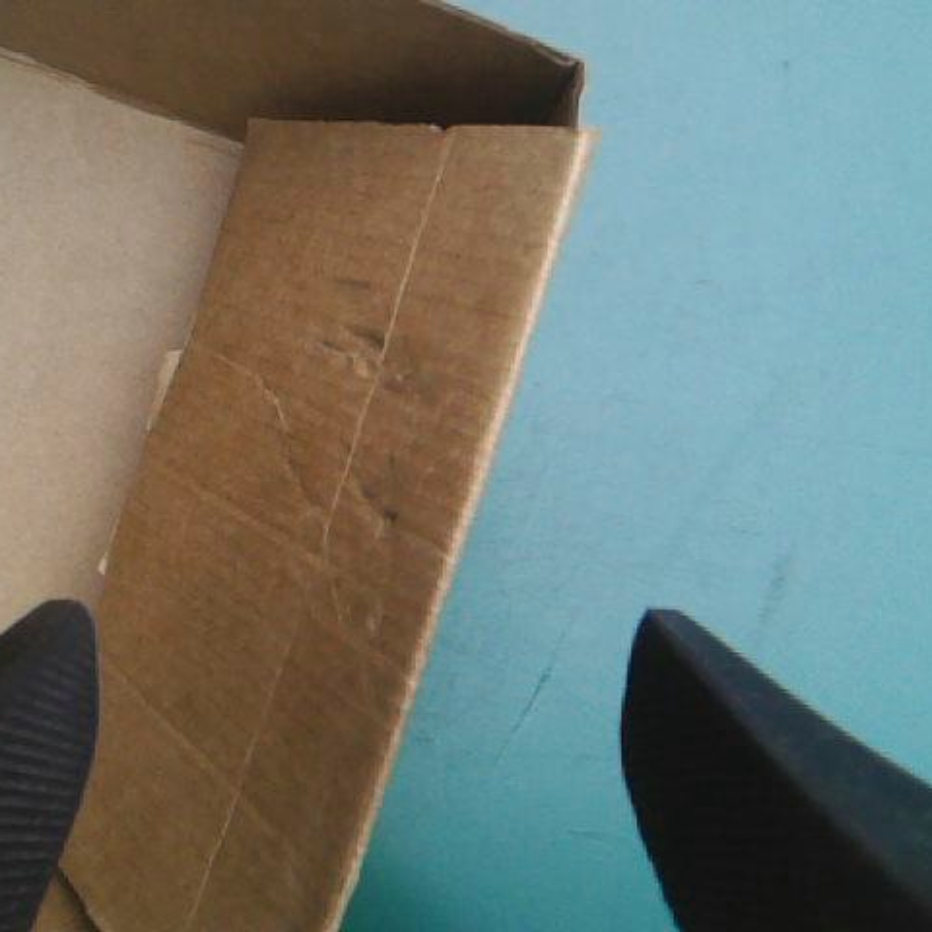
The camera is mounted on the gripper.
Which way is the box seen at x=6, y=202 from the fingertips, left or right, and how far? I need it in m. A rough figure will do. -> 0.10 m left
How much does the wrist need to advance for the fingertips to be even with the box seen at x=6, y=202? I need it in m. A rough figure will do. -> ~0.17 m
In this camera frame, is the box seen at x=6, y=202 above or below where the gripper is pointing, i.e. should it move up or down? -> Up
